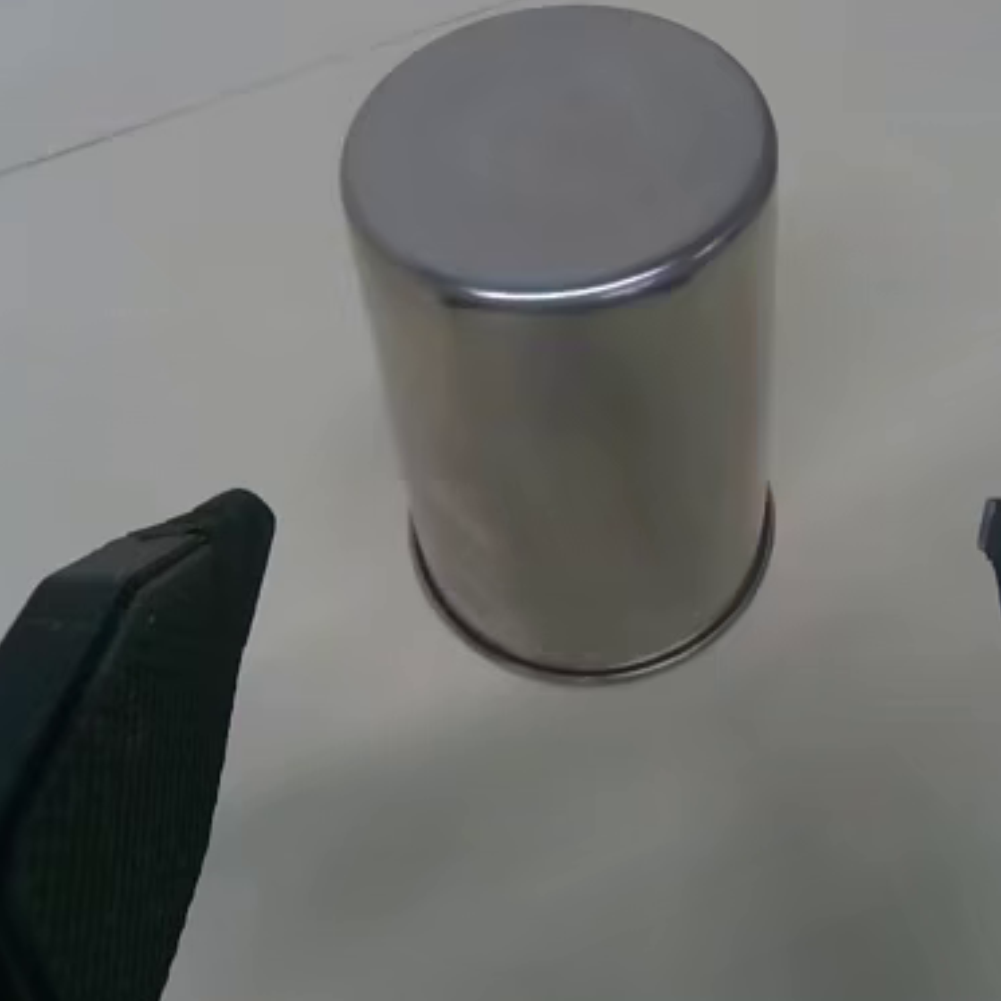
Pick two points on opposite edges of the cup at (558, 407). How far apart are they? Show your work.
Physical span ~ 9.6 cm
Edge pixels: (558, 6), (558, 680)
Span in the image = 680 - 6 = 674 px
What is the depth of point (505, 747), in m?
0.15
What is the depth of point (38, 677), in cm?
6.5
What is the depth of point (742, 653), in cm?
15.9
